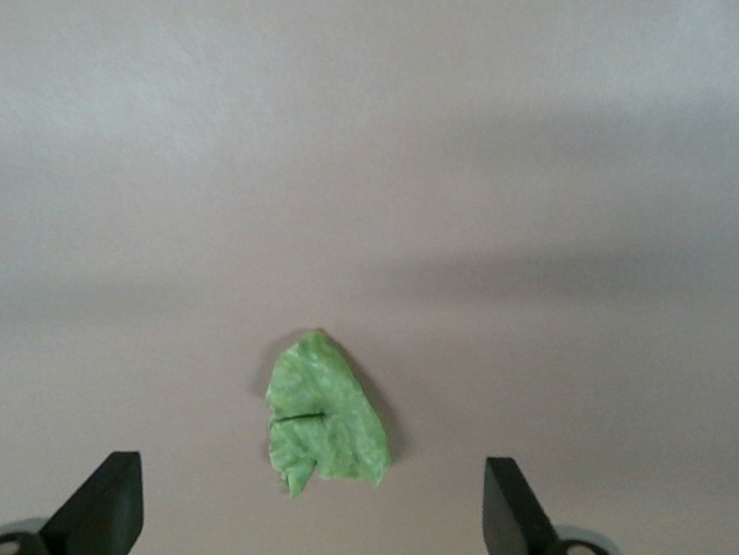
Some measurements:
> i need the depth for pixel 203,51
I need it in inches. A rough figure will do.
14 in
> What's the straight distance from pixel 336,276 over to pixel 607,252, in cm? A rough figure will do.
18 cm
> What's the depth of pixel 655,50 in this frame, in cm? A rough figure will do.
35 cm
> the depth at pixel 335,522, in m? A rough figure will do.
0.45 m
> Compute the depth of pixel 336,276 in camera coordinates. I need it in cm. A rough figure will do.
40 cm
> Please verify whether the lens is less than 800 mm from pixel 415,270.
Yes
